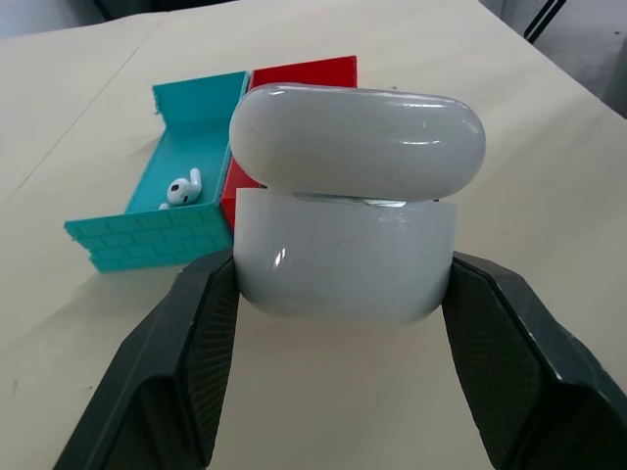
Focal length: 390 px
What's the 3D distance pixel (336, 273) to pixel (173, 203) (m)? 0.211
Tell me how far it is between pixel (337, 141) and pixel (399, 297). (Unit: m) 0.035
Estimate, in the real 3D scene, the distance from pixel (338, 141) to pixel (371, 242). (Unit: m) 0.022
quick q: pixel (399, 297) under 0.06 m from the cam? No
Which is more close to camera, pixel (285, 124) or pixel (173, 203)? pixel (285, 124)
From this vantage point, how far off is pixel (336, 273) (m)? 0.083
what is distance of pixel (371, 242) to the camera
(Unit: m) 0.082
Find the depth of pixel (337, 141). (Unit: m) 0.077
